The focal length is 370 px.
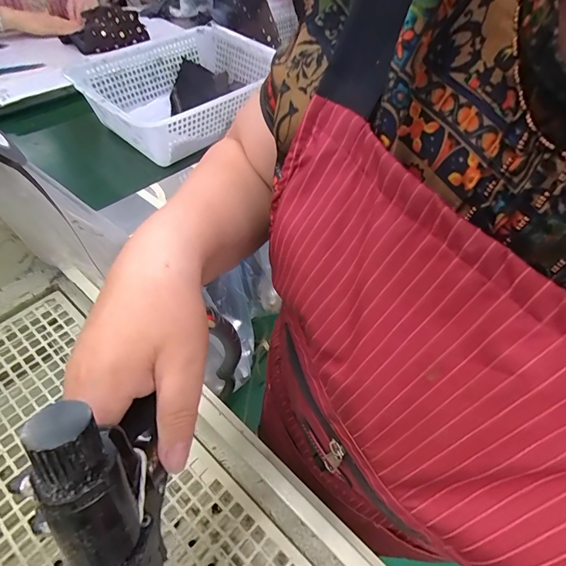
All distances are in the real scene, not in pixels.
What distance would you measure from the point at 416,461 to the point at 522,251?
0.370ft

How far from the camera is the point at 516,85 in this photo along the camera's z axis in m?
0.14

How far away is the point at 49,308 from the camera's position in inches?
17.55

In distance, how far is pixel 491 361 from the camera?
15.0cm

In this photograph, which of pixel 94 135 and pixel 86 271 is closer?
pixel 86 271

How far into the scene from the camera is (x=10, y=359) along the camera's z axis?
404mm

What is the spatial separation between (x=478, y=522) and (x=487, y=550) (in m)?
0.01

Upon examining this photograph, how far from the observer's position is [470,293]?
0.506ft

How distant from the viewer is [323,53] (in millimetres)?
201

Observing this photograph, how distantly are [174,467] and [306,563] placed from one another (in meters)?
0.21

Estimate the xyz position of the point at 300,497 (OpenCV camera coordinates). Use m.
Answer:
(0.015, 0.185, 0.318)

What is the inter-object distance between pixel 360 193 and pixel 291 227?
4.9 centimetres

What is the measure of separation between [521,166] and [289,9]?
116.4 cm

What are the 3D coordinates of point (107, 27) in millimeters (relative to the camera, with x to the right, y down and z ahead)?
(-453, -659, 950)

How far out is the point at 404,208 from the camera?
0.541 feet

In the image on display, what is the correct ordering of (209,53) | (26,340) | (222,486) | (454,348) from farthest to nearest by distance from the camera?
(209,53)
(26,340)
(222,486)
(454,348)

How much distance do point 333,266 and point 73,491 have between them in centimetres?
14.7

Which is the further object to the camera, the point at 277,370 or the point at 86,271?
the point at 86,271

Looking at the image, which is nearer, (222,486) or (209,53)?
(222,486)

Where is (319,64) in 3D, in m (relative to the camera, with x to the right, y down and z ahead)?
(0.020, -0.120, 0.202)

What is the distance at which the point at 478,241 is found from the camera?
0.14 meters

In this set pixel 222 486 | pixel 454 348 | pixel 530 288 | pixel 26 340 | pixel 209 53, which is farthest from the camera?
pixel 209 53

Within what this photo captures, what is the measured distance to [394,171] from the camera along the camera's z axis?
165 mm
